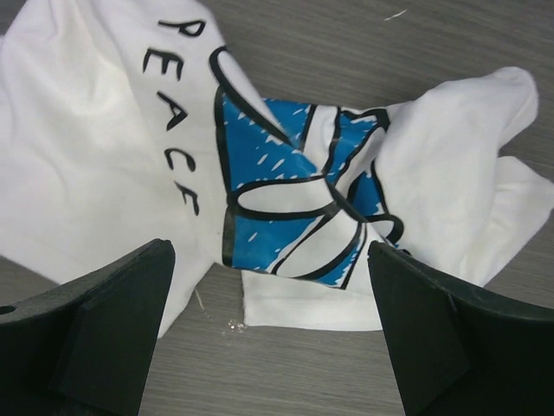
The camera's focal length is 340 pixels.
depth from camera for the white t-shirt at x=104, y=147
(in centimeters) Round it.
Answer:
The white t-shirt at x=104, y=147 is at a depth of 24 centimetres.
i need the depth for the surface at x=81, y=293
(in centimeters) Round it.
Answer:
As far as I can tell, the surface at x=81, y=293 is 9 centimetres from the camera.
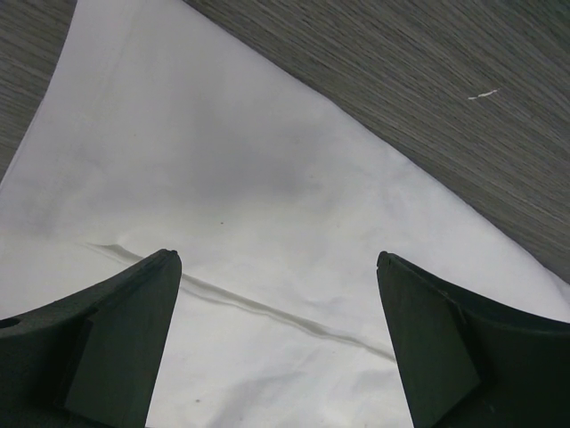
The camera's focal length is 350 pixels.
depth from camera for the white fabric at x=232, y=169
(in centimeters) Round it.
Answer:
The white fabric at x=232, y=169 is at a depth of 20 centimetres.
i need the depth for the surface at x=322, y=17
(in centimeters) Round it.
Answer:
As far as I can tell, the surface at x=322, y=17 is 18 centimetres from the camera.
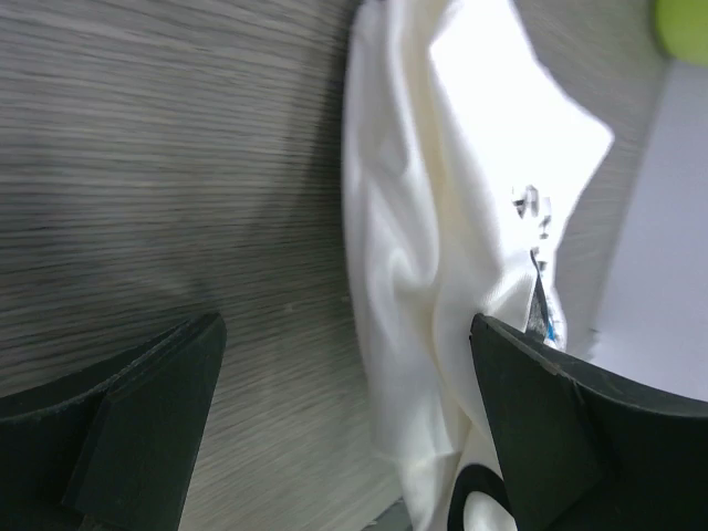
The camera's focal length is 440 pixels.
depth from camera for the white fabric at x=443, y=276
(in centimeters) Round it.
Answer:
The white fabric at x=443, y=276 is at a depth of 15 centimetres.
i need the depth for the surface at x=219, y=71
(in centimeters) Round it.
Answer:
As far as I can tell, the surface at x=219, y=71 is 13 centimetres from the camera.
